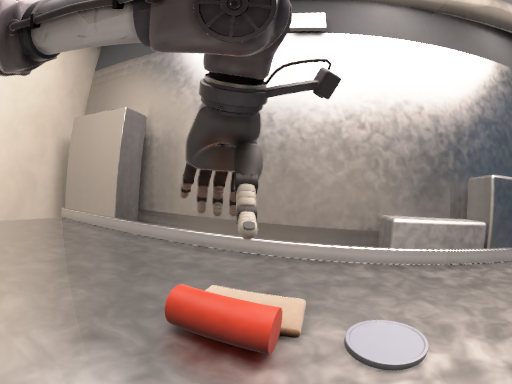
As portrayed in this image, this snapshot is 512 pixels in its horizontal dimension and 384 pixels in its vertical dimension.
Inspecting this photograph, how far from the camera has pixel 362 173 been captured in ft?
4.427

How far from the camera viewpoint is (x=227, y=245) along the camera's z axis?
78.7cm

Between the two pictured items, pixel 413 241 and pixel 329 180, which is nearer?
pixel 413 241

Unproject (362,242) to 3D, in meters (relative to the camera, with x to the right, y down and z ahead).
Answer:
(0.653, 0.310, 1.403)

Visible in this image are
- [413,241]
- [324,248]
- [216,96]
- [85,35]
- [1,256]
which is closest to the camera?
[85,35]

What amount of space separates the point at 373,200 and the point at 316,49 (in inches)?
40.90

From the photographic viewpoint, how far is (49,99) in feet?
5.038

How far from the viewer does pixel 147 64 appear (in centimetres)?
175.1

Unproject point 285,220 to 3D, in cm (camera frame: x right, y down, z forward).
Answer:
(17.5, 16.9, 145.2)

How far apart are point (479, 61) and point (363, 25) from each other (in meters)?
0.956

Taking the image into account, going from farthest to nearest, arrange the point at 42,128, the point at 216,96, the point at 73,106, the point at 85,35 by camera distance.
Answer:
the point at 73,106 → the point at 42,128 → the point at 216,96 → the point at 85,35

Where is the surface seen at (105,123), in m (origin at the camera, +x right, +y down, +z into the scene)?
(-1.067, -0.486, 1.487)

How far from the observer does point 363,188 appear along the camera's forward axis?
4.416 ft

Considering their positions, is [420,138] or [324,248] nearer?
[324,248]

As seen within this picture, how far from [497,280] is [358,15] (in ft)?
5.819

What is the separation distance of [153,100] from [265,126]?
0.928 meters

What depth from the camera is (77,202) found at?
1.544 metres

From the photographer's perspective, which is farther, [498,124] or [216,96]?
[498,124]

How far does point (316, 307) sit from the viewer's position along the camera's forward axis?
391 millimetres

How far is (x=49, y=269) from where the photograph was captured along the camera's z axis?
38.1 centimetres

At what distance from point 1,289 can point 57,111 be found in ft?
7.083

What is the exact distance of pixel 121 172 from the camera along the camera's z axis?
1.477 metres

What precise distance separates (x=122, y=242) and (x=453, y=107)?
1939 mm
